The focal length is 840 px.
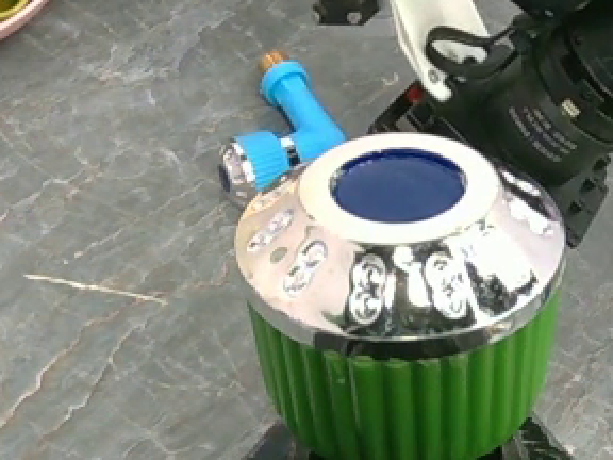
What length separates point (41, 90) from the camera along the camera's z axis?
1.590 feet

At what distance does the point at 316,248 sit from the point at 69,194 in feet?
1.25

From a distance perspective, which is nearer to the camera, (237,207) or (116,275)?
(116,275)

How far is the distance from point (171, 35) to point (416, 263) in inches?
17.99

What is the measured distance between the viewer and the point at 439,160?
3.85 inches

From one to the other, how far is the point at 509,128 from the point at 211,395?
187mm

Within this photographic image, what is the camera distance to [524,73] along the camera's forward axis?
32.4 cm

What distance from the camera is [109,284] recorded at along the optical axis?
427mm

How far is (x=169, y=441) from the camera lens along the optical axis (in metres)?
0.39

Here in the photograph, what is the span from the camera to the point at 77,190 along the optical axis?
45.4 cm

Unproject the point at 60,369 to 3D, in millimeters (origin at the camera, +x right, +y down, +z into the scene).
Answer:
(-113, 65, 401)

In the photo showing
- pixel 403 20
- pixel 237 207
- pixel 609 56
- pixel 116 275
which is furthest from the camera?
pixel 237 207

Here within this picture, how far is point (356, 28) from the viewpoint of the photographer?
0.54m

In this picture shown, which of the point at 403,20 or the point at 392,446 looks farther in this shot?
the point at 403,20

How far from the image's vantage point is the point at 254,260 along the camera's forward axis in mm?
95

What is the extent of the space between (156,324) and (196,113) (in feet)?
0.44

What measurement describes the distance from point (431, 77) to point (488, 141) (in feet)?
0.12

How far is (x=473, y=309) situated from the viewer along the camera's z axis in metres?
0.09

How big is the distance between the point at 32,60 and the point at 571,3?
0.32 metres

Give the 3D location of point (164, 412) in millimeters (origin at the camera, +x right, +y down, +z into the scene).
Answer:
(-65, 85, 395)

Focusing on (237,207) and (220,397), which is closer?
(220,397)

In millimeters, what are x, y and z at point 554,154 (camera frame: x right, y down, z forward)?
(100, -31, 329)

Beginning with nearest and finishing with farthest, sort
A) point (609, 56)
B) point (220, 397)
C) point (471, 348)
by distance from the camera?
point (471, 348), point (609, 56), point (220, 397)
